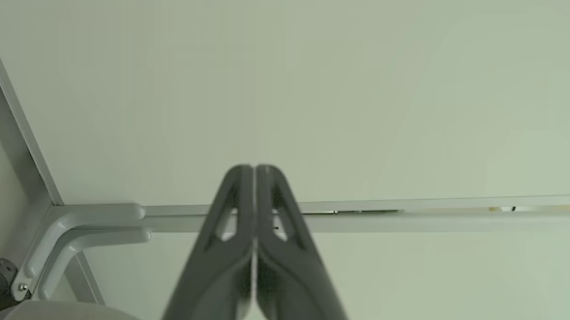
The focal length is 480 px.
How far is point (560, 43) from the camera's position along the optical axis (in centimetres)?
70.2

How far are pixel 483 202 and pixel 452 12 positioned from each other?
39.6 cm

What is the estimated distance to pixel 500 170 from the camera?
33.92 inches

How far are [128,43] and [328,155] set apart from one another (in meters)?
0.378

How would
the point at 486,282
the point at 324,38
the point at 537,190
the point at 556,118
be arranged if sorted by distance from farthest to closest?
the point at 486,282
the point at 537,190
the point at 556,118
the point at 324,38

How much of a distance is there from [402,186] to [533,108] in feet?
0.799

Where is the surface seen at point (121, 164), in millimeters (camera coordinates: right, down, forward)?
(-293, 9, 832)

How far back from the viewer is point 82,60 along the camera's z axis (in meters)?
0.695

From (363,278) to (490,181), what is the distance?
0.333 metres

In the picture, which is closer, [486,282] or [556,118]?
[556,118]

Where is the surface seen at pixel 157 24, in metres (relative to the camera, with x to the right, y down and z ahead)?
(-0.182, -0.195, 0.666)

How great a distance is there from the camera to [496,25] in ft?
2.248

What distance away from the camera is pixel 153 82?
28.56 inches

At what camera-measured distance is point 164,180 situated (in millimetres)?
860

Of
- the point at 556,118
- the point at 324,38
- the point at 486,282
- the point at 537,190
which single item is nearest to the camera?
the point at 324,38

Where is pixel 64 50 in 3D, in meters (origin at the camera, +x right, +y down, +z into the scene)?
(-0.330, -0.165, 0.683)

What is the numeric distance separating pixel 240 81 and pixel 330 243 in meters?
0.397

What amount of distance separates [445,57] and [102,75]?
51.7 centimetres

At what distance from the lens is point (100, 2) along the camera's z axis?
0.639 meters

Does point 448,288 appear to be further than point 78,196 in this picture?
Yes

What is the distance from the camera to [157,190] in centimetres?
87.7

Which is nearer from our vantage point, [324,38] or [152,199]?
[324,38]

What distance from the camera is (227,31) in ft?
2.223
